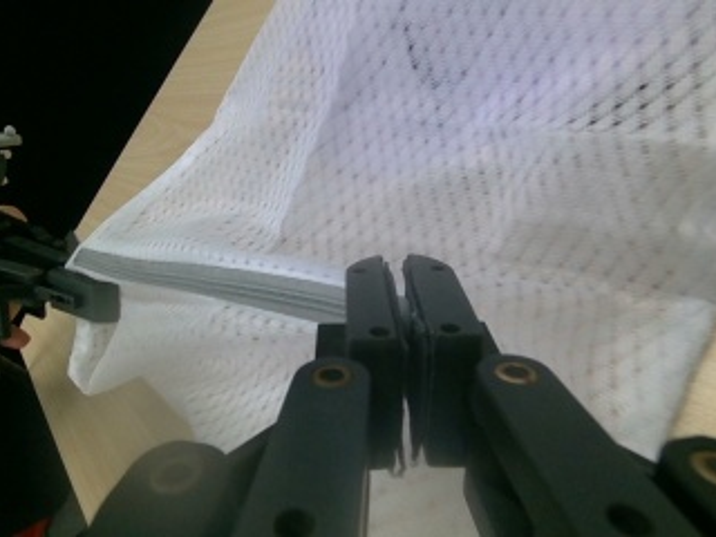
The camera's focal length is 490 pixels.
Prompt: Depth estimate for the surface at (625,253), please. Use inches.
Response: I'd say 5.6 in.

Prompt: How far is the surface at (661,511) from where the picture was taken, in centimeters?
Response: About 4.7 cm from the camera.

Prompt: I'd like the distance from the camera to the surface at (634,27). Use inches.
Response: 5.5 in from the camera.

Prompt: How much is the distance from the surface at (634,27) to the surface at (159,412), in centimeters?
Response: Roughly 27.7 cm in a straight line.

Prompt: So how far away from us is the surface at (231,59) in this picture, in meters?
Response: Around 0.422 m.

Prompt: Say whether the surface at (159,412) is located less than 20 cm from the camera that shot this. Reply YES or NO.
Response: NO.

